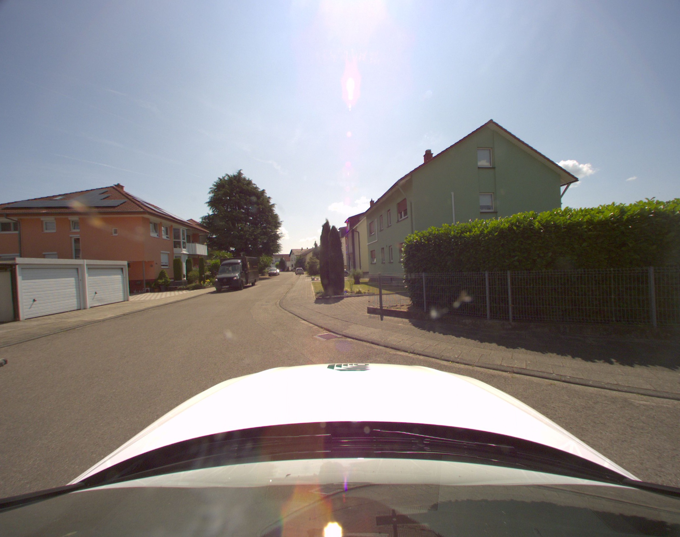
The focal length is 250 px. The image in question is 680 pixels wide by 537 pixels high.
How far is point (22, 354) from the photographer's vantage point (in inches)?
229

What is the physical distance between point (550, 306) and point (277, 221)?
148 feet

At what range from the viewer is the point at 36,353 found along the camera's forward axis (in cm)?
574

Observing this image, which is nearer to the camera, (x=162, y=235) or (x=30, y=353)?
(x=30, y=353)

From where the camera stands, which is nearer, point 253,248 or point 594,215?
point 594,215

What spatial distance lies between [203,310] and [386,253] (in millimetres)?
13860

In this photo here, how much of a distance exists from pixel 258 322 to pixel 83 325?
6.85 m

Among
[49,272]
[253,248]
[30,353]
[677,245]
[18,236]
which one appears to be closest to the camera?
[677,245]

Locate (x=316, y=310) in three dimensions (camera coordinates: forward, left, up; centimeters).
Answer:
(937, 105, -158)

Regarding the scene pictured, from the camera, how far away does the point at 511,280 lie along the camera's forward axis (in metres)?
5.51

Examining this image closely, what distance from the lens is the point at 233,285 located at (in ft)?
66.1

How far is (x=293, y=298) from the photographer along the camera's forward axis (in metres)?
13.4

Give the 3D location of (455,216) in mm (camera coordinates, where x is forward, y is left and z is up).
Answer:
(15231, -6656, 2956)

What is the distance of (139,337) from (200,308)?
4916 mm

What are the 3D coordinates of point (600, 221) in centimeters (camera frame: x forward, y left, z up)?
(497, -500, 87)

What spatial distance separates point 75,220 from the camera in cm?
2121

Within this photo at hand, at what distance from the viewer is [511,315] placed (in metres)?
5.37

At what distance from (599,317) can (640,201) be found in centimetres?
253

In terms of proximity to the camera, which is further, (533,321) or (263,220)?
(263,220)

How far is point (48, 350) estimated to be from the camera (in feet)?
19.3

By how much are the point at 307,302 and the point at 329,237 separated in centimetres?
337

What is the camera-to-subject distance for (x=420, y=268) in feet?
23.4

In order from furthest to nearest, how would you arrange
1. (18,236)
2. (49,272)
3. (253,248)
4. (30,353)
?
(253,248) > (18,236) > (49,272) > (30,353)
